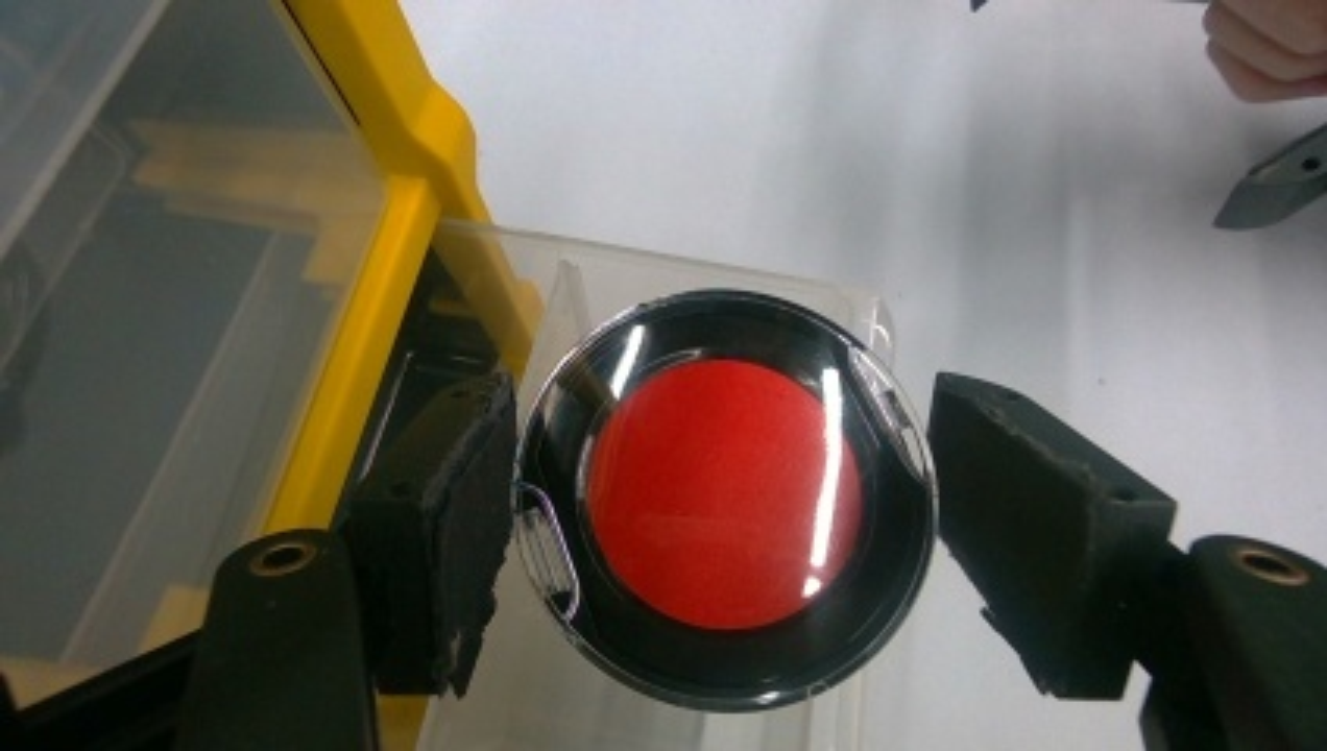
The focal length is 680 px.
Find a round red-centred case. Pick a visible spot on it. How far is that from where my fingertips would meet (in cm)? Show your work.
Where the fingertips would meet: at (721, 420), depth ~ 11.4 cm
Round red-centred case: at (724, 492), depth ~ 8.9 cm
Forward = object depth - fingertip depth = 8.9 - 11.4 = -2.5 cm
Right of the fingertips ~ -0.2 cm
Down from the fingertips ~ 0.8 cm
Total distance = sqrt(forward**2 + right**2 + down**2) = sqrt((-2.5)**2 + (-0.2)**2 + 0.8**2) = 2.6 cm
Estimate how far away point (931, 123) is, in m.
0.304
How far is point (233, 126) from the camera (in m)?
0.105
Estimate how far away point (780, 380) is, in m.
0.092
